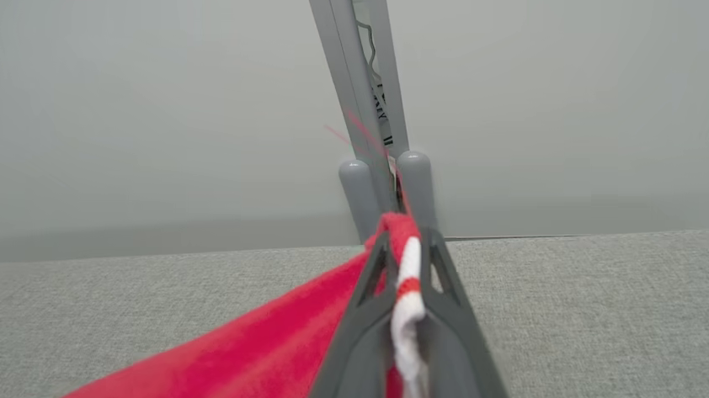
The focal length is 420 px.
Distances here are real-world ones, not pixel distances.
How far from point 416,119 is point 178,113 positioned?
0.266 metres

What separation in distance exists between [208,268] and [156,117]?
0.274m

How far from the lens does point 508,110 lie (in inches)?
16.68

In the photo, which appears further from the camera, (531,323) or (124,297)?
(124,297)

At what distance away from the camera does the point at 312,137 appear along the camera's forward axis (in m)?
0.481

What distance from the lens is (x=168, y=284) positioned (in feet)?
0.918

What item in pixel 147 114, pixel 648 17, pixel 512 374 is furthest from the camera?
pixel 147 114

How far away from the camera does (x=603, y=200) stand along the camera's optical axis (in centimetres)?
48.9

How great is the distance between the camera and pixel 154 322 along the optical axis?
9.90 inches

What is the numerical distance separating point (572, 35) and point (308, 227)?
0.404 metres

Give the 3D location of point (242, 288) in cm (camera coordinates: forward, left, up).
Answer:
(27.0, 6.8, -5.5)

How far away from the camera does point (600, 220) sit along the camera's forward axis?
51.3 cm

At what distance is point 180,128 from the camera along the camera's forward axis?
49.5 cm

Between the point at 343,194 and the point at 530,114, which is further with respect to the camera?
the point at 343,194

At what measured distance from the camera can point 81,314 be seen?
0.266 meters

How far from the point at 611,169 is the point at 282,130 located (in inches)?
15.12

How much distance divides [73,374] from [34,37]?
373 millimetres

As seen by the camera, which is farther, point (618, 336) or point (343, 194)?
point (343, 194)

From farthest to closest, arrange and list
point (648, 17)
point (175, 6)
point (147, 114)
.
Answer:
point (147, 114), point (175, 6), point (648, 17)

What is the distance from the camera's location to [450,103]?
43.0 cm

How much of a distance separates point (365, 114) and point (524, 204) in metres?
0.236

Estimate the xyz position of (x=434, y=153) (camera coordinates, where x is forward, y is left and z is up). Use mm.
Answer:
(483, -95, 53)

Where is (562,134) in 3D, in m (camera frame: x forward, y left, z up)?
(0.431, -0.228, 0.070)
